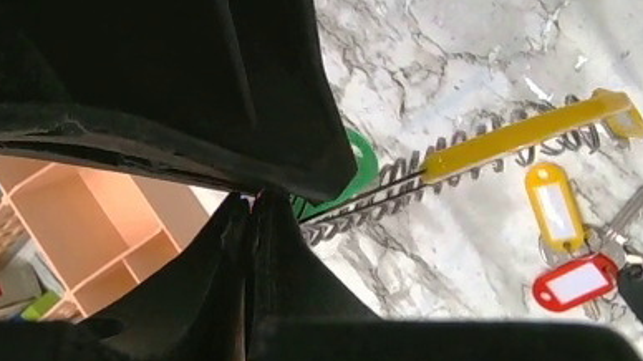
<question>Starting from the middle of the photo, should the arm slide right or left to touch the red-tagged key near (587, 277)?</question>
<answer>right</answer>
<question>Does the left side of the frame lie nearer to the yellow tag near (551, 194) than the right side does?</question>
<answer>no</answer>
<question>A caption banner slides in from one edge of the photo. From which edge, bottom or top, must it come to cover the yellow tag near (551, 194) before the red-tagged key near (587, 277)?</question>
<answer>top</answer>
